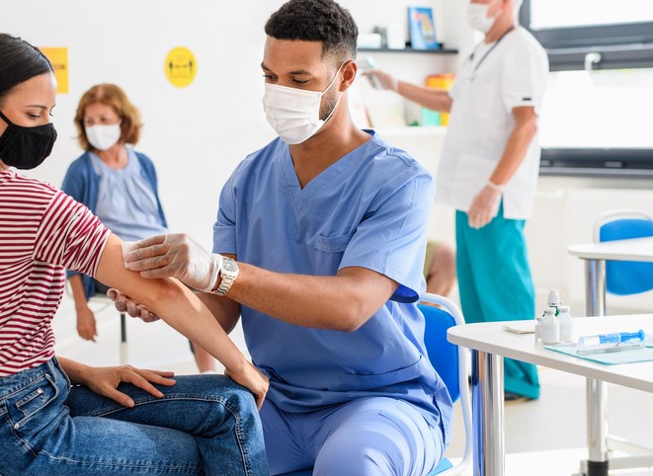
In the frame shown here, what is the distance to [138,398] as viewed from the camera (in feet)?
5.57

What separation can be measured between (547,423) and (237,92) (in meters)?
2.19

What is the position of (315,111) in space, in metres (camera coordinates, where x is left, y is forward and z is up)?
(0.02, 1.95, 0.25)

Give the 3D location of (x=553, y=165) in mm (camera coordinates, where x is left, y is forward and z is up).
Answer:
(-1334, 5900, 427)

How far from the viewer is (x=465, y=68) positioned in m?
4.18

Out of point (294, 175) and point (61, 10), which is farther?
point (61, 10)

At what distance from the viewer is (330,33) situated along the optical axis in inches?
76.3

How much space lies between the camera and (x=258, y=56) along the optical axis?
16.0 feet

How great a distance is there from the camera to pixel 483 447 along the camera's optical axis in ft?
5.86

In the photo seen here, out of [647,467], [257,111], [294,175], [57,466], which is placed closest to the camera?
[57,466]

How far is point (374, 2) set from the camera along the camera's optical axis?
531 centimetres

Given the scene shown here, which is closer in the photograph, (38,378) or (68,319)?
(38,378)

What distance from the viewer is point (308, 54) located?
1937 mm

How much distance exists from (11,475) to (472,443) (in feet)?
2.71

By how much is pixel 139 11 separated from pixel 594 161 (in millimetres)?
2715

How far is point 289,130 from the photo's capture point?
1.94m

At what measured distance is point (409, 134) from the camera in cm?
542

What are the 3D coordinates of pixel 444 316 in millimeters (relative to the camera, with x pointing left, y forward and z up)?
(-245, 2095, -164)

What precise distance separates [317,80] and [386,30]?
3.44 metres

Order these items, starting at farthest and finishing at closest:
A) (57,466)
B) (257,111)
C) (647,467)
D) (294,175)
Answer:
(257,111) → (647,467) → (294,175) → (57,466)

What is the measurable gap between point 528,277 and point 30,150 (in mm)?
2659

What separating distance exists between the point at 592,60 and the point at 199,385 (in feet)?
14.2

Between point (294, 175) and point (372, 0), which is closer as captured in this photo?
point (294, 175)
